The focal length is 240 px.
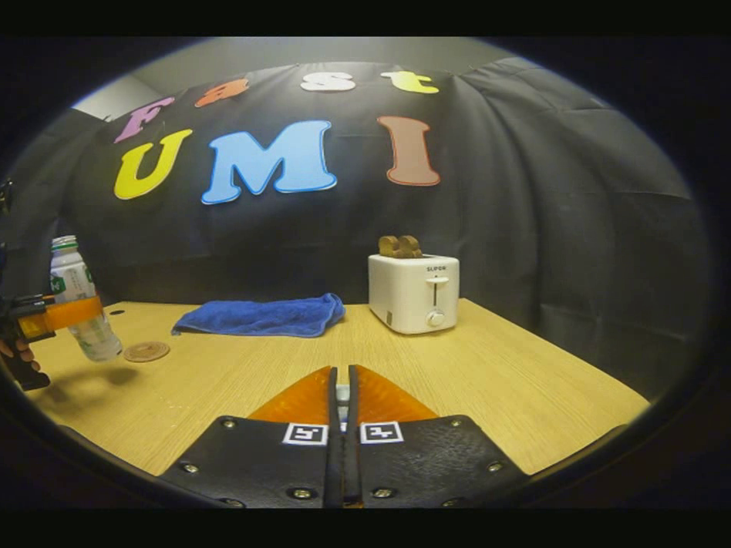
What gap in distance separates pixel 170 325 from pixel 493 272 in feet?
2.845

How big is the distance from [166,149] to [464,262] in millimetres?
997

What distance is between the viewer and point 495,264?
1.955ft

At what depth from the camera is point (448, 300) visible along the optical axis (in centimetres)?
42.4

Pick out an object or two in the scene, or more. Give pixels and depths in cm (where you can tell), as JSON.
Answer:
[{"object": "blue cloth", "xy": [261, 317], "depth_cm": 43.7}, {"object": "toaster", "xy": [413, 292], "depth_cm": 41.5}, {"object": "table", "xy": [464, 380], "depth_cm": 27.6}, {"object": "round coaster", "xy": [146, 351]}]

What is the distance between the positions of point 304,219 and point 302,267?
0.144 meters

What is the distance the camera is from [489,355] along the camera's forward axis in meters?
0.341

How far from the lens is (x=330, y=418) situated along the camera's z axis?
74 millimetres

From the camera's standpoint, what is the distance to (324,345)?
38.2 cm

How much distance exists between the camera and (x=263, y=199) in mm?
549

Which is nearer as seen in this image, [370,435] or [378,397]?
[370,435]

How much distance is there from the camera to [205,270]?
0.558 m

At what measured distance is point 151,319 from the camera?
15.48 inches

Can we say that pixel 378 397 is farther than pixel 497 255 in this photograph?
No

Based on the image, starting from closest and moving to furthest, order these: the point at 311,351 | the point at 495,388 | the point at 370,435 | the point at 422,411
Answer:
the point at 370,435, the point at 422,411, the point at 495,388, the point at 311,351

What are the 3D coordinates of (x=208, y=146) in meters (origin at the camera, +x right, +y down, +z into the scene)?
(-0.424, -0.445, 0.450)

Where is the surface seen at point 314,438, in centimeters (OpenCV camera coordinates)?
(-1.4, 6.1, 5.6)

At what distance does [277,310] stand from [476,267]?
0.560 metres
